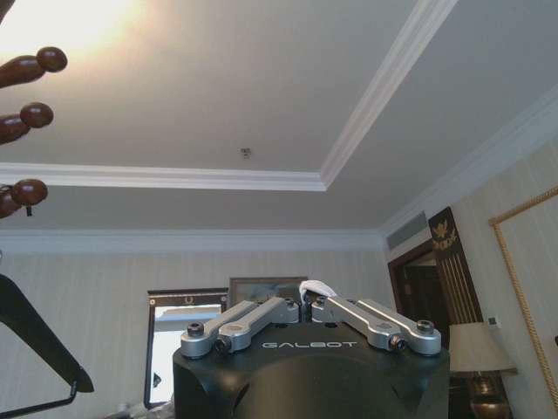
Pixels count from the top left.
Camera-to-spot at (146, 381) range? It's 2.91 meters away.
Quick one: depth of the spot at (112, 46)? About 1.62 meters from the camera.
Depth estimate for the spot at (535, 301), please. I'd say 2.12 meters.
How far into the scene is the spot at (418, 111), counting from the camera? Estimated at 2.07 meters.
Along the viewing direction, how far away is the spot at (97, 57)? The spot at (97, 57) sits about 1.66 meters away.
Depth-wise, which is further back, the spot at (169, 277) or the spot at (139, 176)? Probably the spot at (169, 277).
